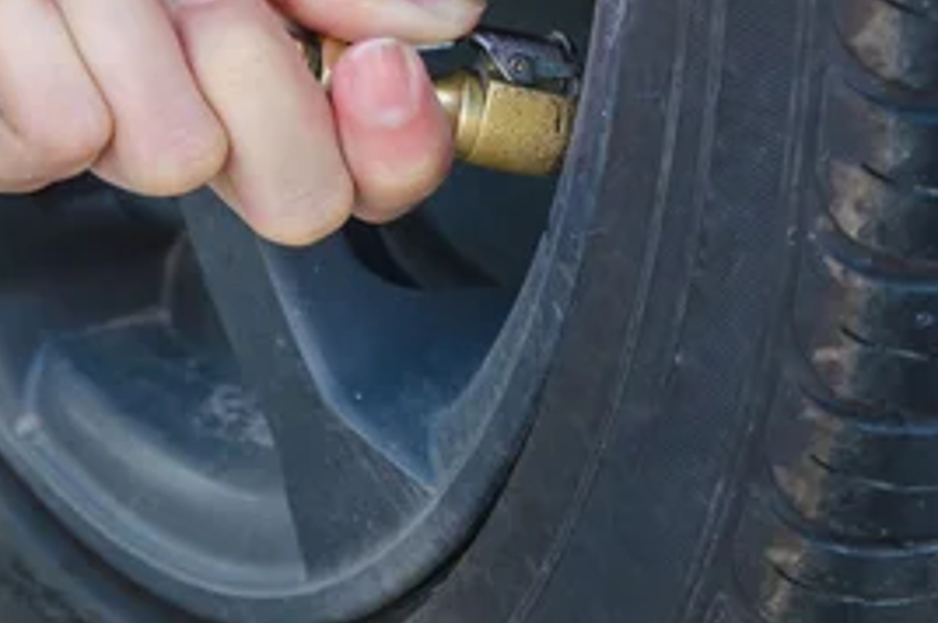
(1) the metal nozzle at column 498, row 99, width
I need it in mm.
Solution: approximately 23mm
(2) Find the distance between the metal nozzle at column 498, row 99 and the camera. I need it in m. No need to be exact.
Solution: approximately 0.79m
